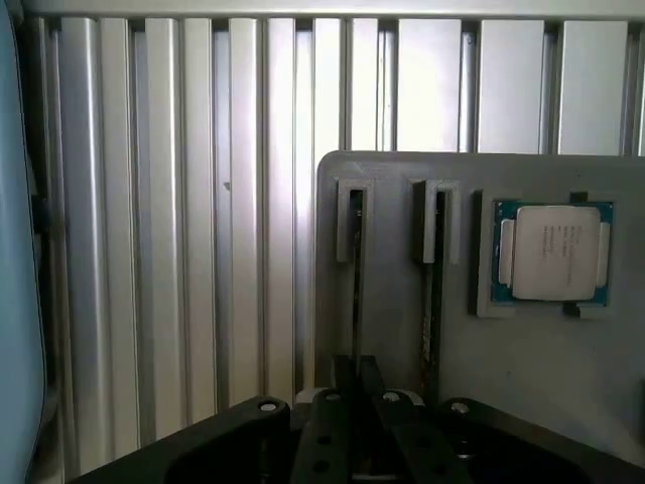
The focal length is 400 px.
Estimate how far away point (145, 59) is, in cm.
19.4
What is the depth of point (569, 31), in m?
0.188
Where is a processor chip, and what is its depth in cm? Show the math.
Location: (551, 247)
Edges: (495, 251), (607, 253)
Apparent size = √((607 - 495)² + (253 - 251)²) = 112 px
Actual size ≈ 5.0 cm
Depth = focal length · actual size / apparent size = 400 · 5.0 / 112 = 17.9 cm
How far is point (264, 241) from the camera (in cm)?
19.8
